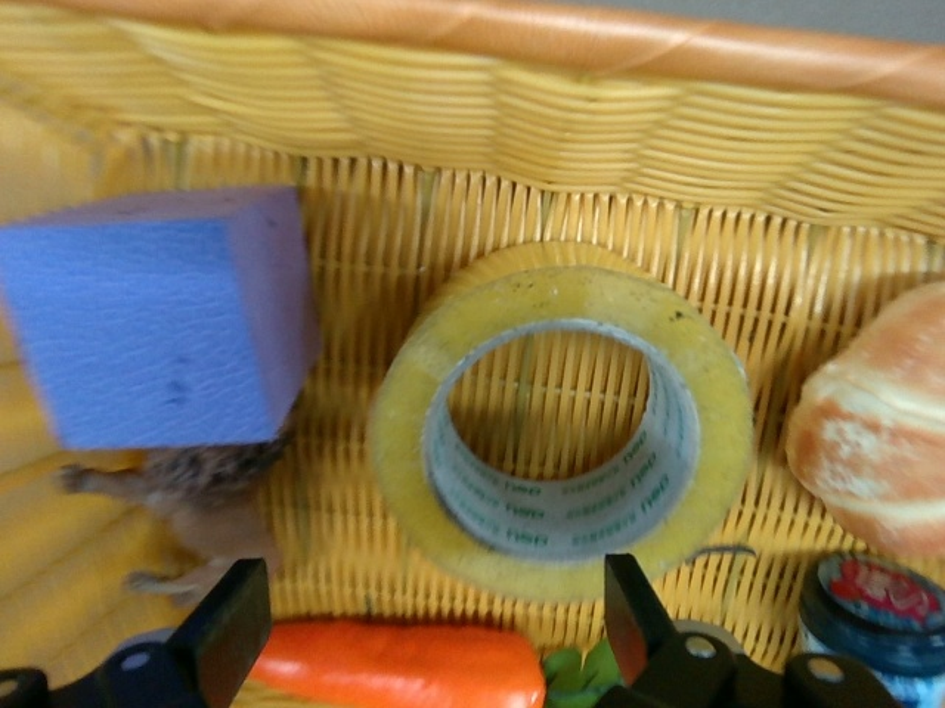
With pixel x growing to the right, is the x of the tape seen at <520, 537> minus the x of the cube seen at <163, 309> positive or negative? -> positive
If a cloth were dragged sideways across the view toward the right, which would be the final one it met, the cube seen at <163, 309> or the tape seen at <520, 537>? -> the tape
